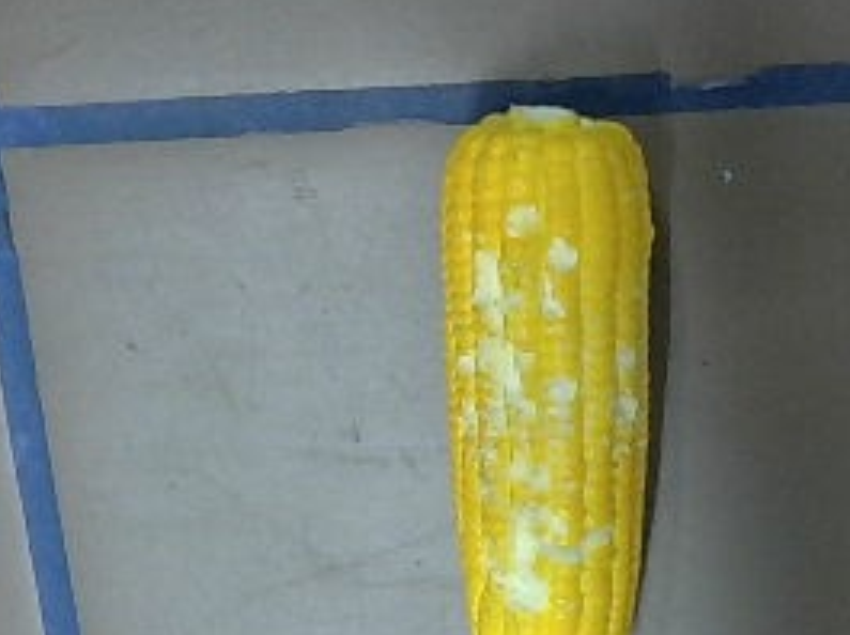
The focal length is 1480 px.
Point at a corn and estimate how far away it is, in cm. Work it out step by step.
Location: (550, 479)
Edges: (450, 455), (649, 455)
Size in pixels = 649 - 450 = 199 px
Real size: about 4.9 cm
Distance = focal length * real size / size in pixels = 1480 * 4.9 / 199 = 36.4 cm
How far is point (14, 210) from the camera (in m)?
0.39
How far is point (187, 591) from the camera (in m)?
0.42
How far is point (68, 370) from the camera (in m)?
0.40
